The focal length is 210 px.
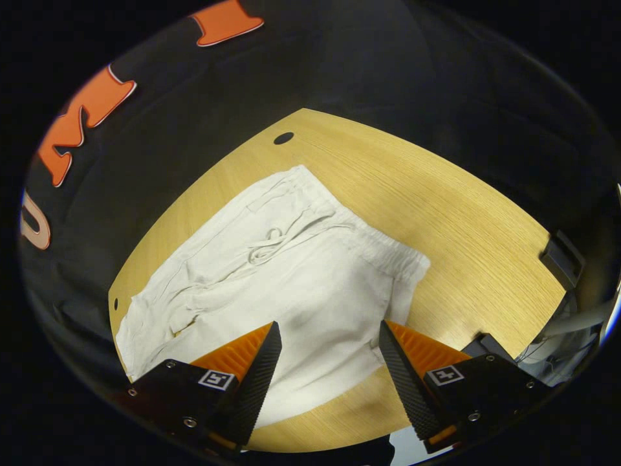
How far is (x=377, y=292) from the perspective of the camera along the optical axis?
17.4 cm

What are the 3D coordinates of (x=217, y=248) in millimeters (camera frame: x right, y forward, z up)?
(-154, 316, -29)

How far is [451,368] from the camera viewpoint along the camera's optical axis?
5.6cm

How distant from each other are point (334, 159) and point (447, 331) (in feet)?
1.098

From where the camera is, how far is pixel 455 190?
0.742 ft

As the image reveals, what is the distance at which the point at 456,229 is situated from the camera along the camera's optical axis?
20.0cm

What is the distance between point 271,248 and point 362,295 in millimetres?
137

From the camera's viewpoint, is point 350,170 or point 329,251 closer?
point 329,251

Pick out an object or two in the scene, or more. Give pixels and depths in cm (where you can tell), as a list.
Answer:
- dark box [561, 255]
- trousers [296, 278]: 22.5 cm

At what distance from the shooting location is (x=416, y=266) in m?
0.164

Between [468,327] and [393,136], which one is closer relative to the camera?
[468,327]

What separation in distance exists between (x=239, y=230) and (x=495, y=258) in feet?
1.183

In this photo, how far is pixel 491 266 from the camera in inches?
6.28

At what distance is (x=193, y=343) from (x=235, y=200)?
0.949 feet

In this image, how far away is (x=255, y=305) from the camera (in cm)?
22.5

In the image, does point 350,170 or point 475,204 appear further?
point 350,170

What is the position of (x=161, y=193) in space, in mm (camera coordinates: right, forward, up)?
(-429, 467, 129)

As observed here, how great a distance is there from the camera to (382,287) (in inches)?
6.85
